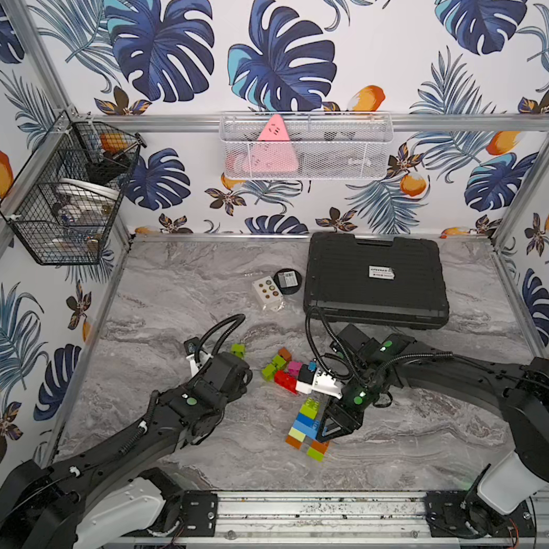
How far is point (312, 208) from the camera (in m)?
1.201
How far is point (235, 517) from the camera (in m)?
0.774
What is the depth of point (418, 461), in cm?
83.1
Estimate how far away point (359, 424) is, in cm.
70.9
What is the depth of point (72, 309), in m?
1.012
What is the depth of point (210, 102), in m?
0.929
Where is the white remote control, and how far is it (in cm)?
(266, 289), 106.9 cm
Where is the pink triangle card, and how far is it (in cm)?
(274, 148), 93.4 cm
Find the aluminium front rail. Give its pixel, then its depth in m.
(243, 515), 0.773 m
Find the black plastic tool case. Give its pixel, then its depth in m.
(396, 280), 1.052 m
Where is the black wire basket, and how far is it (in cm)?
(63, 210), 85.0 cm
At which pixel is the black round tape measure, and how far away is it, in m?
(288, 280), 1.113 m
